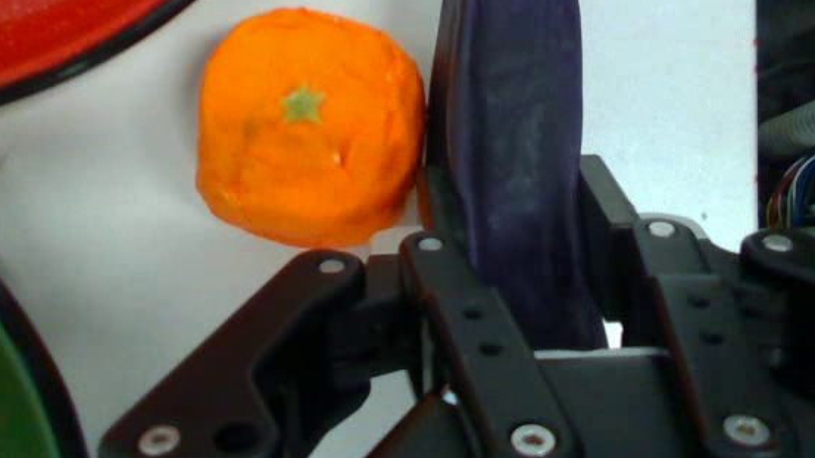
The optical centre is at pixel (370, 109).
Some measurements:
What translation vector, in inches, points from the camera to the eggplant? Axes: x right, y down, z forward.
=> [1.2, -0.1, 7.2]
